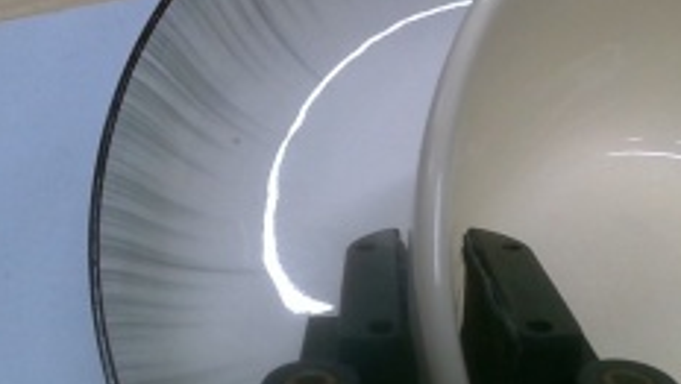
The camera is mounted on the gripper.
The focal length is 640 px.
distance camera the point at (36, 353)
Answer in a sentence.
The depth of the point at (36, 353) is 12.0 centimeters.
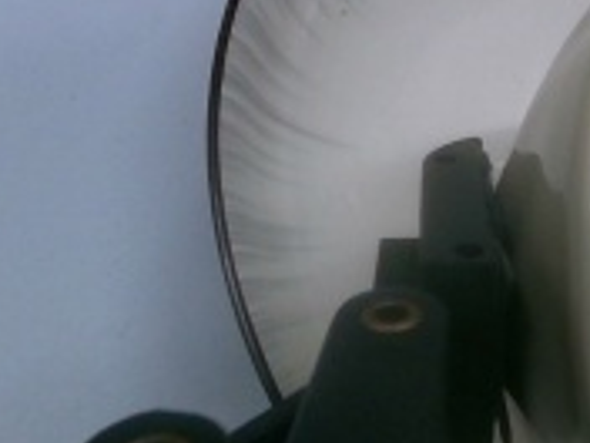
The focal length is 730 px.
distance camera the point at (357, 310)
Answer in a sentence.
The depth of the point at (357, 310) is 7.3 centimeters.
